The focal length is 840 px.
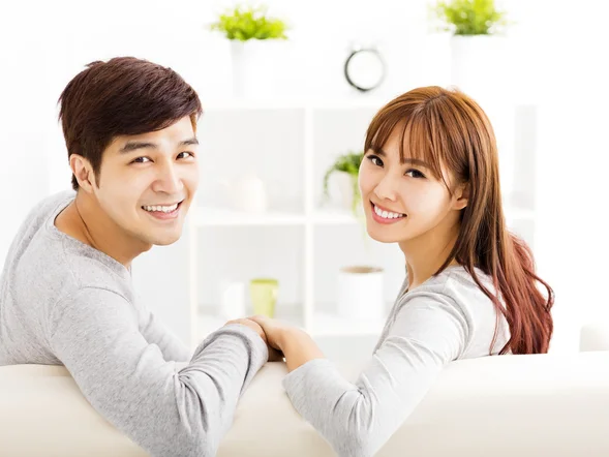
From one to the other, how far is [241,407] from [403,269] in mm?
2618

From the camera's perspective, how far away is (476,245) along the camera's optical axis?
160cm

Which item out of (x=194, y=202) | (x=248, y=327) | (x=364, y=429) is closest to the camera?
(x=364, y=429)

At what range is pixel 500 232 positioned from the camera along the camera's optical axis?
159 cm

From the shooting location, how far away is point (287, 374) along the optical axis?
4.16 ft

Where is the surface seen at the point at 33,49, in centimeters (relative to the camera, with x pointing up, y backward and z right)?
(73, -343, -110)

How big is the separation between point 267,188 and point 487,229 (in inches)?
77.1

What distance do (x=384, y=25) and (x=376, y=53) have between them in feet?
1.08

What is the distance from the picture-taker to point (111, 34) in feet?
11.4

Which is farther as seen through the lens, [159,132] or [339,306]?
[339,306]

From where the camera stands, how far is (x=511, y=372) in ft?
4.01

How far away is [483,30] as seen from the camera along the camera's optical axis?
314cm

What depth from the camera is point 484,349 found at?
1459 millimetres

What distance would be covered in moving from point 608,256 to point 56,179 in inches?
96.5

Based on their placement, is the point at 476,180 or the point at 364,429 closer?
the point at 364,429

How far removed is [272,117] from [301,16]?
0.44m

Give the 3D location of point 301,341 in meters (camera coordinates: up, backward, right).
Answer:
(-0.18, -1.38, -0.01)

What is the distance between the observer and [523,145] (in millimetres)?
3376

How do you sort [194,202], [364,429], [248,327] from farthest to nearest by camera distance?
[194,202]
[248,327]
[364,429]

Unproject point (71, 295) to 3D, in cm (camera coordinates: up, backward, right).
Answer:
(-10, -130, -36)

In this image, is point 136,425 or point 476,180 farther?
point 476,180

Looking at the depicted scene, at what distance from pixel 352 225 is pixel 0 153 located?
150cm

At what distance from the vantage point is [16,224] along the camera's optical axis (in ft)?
11.4
